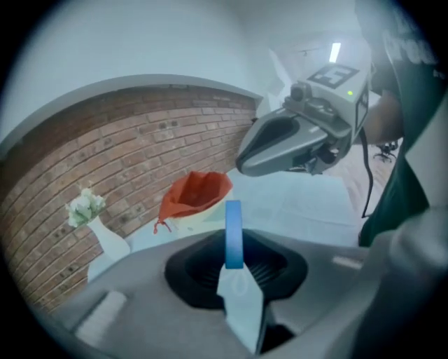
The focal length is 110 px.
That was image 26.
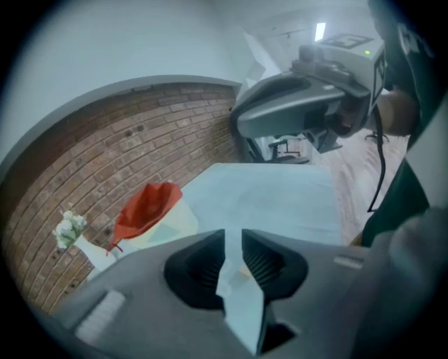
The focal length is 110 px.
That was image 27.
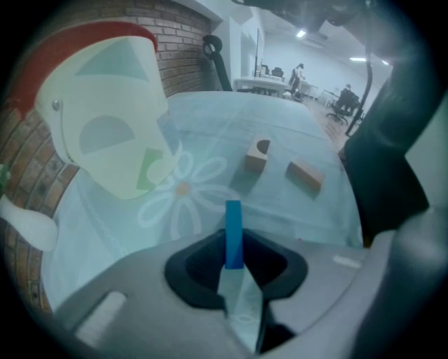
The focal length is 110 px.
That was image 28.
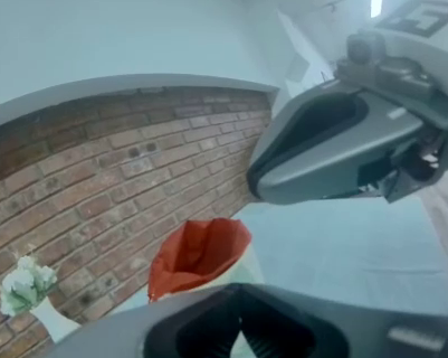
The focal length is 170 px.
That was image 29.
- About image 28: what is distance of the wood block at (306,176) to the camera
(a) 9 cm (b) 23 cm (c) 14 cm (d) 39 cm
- c
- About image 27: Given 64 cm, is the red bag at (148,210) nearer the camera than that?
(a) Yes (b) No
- a
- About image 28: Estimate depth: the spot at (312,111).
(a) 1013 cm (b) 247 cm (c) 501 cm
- b
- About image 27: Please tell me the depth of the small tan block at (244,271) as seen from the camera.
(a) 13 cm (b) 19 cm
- b
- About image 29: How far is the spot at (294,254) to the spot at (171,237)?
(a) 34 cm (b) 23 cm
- a
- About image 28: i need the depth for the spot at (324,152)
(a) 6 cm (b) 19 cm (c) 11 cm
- b
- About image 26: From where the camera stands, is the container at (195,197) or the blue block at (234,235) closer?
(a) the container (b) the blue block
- b
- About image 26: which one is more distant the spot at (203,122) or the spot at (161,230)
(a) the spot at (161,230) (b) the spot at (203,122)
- b
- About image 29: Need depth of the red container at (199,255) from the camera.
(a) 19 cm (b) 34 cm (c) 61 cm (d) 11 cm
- b
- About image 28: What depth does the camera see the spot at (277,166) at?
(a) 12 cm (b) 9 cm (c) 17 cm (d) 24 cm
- c
